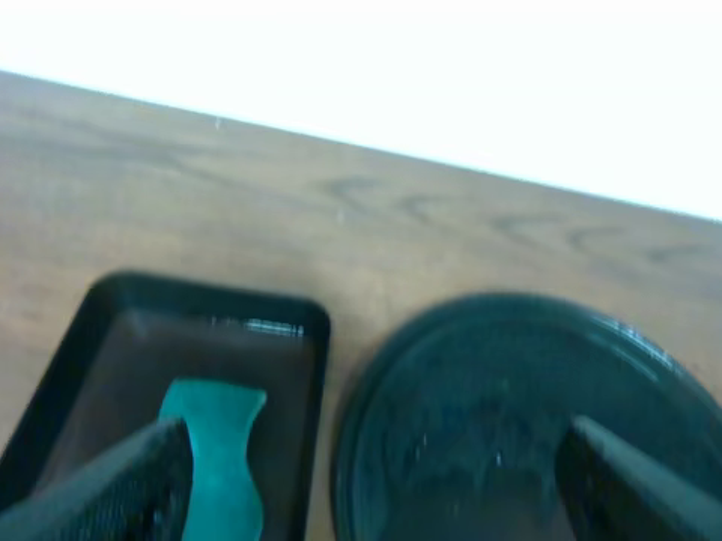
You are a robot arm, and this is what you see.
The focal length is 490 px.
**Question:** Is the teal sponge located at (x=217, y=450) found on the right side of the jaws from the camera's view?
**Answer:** No.

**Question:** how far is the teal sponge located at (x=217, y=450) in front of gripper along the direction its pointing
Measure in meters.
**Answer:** 0.166

